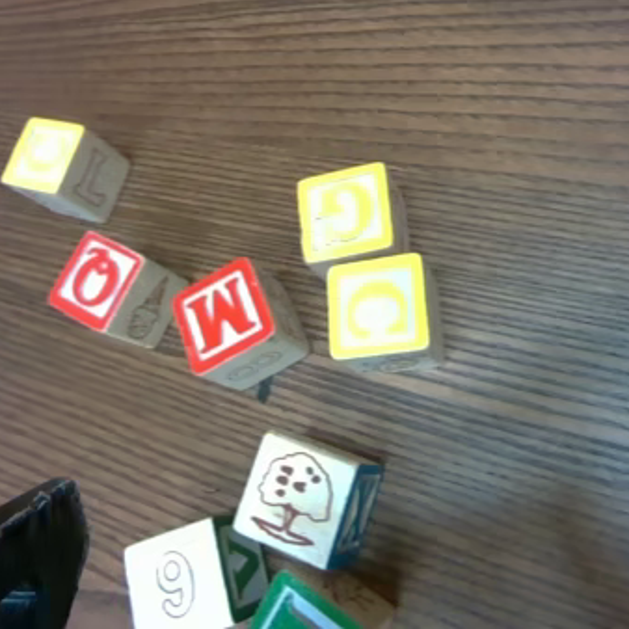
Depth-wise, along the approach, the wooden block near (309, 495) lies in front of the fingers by 5.7 cm.
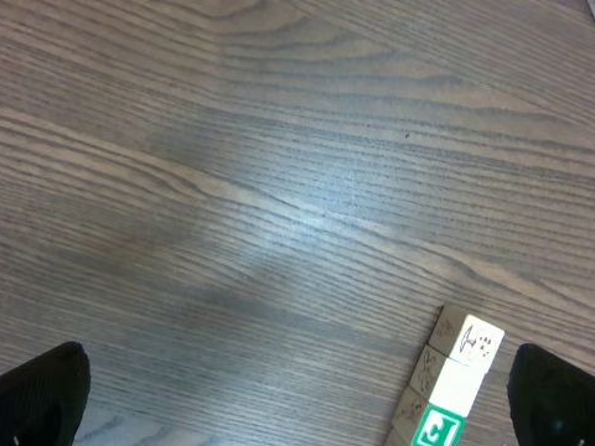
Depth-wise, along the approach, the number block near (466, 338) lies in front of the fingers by 12.6 cm.
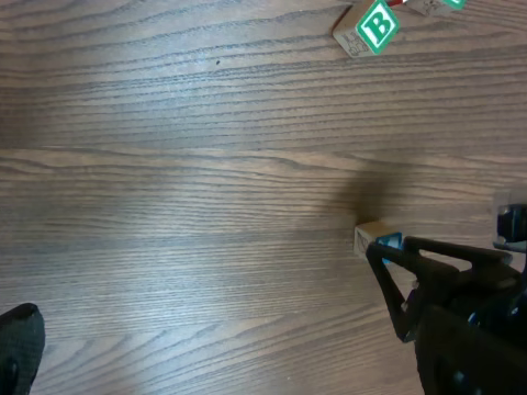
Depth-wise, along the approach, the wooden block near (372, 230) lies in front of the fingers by 21.7 cm.
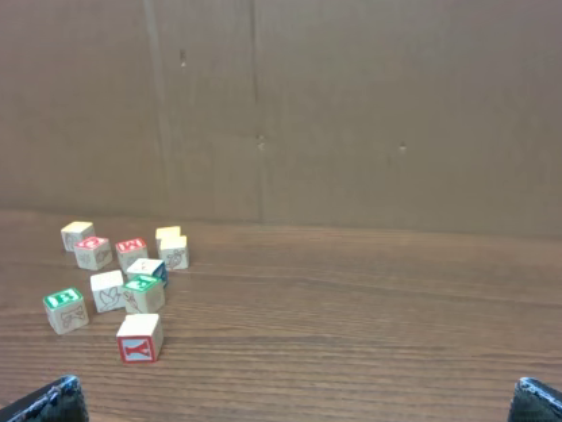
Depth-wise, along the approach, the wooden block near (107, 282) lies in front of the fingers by 31.7 cm.
